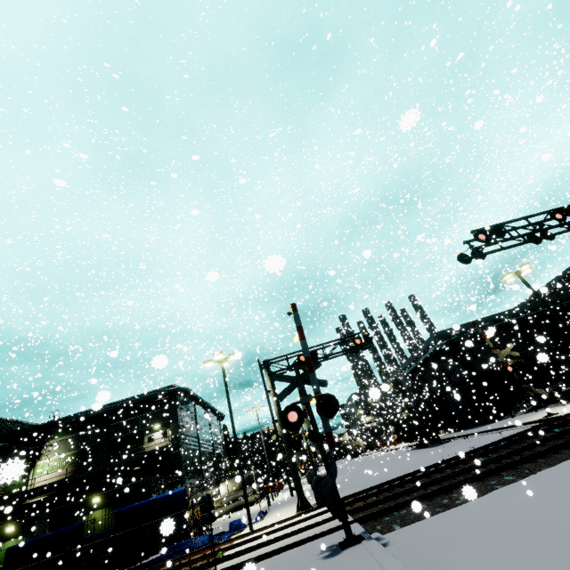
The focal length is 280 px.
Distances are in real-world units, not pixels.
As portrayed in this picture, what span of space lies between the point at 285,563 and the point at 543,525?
6360 millimetres

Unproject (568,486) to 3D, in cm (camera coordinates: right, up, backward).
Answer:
(713, -507, -716)

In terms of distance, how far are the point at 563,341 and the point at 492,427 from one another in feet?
60.4

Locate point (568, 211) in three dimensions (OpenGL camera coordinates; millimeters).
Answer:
(13429, 3478, -13492)

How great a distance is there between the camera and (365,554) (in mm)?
6551

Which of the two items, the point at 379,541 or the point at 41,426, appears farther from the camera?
the point at 41,426

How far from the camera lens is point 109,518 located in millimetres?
22781

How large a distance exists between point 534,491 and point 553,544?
3.65 meters

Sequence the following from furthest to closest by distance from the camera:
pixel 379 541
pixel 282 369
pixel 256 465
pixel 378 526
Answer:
pixel 256 465 > pixel 282 369 > pixel 378 526 > pixel 379 541

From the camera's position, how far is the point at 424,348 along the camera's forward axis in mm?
38219

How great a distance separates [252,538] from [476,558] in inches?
422

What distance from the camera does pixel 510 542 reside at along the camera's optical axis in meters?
5.45

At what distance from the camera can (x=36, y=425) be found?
33812mm

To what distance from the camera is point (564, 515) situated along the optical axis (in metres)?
5.80

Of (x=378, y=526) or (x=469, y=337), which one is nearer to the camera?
(x=378, y=526)

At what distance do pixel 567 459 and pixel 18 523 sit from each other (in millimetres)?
36065

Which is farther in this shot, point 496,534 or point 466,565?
point 496,534

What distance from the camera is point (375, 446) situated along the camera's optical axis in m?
76.2

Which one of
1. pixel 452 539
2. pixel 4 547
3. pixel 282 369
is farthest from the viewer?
pixel 4 547

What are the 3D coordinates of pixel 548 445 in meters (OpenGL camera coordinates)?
(10.99, -6.72, -11.91)

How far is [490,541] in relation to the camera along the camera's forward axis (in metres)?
5.77

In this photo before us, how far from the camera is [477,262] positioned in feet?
29.3

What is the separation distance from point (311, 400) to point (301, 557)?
4.09 meters
